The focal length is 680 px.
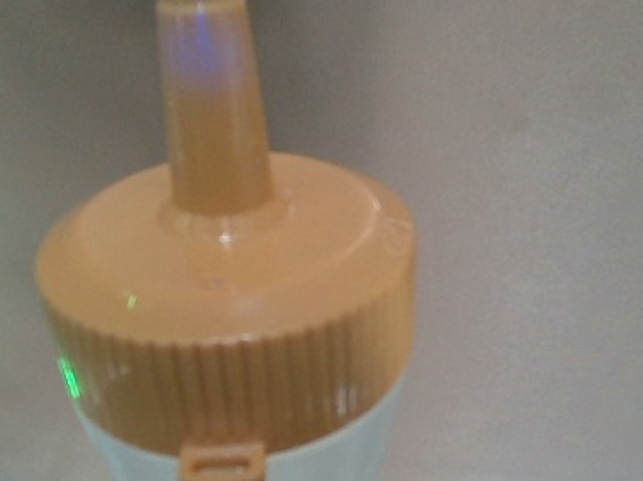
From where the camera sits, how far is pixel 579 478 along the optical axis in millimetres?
442

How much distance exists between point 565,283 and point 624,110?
9.4 centimetres

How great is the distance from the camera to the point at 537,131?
260mm

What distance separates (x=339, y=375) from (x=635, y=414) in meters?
0.36

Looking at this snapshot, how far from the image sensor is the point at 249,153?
0.301ft

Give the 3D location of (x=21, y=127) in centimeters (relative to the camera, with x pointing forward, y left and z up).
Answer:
(28.7, 12.6, 4.7)

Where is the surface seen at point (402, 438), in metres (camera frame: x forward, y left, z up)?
(0.431, -0.053, -0.130)

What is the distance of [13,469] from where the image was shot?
0.54 meters

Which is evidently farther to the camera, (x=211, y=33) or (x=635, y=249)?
(x=635, y=249)

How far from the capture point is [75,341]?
8.2 centimetres

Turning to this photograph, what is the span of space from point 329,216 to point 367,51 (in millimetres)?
166

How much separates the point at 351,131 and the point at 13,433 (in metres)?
0.38

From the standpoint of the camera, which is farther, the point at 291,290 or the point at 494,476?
the point at 494,476

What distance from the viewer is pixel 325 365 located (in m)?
0.08

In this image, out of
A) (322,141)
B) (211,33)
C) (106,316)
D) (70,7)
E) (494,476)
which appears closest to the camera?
(106,316)

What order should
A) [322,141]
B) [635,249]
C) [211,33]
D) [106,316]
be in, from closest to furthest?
1. [106,316]
2. [211,33]
3. [322,141]
4. [635,249]

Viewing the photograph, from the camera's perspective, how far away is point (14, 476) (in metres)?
0.55

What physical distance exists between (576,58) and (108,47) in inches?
6.60

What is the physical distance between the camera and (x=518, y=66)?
24.3cm

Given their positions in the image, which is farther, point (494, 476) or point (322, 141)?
point (494, 476)

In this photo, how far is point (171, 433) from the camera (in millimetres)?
81

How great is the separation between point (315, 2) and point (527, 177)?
10.9 cm

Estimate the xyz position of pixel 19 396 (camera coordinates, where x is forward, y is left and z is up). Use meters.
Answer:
(0.448, 0.206, -0.107)
